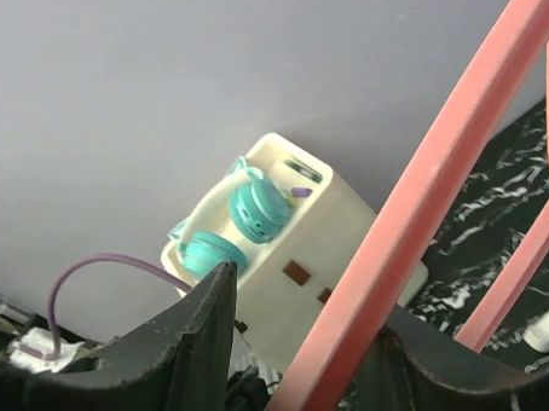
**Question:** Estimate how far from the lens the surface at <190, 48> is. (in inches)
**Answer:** ~26.9 inches

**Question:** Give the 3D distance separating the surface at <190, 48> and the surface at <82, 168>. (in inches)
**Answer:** ~10.0 inches

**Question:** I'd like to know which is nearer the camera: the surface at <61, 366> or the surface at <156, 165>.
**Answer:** the surface at <61, 366>

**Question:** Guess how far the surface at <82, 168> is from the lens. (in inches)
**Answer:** ~29.6 inches

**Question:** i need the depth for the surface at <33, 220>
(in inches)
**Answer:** ~31.0 inches

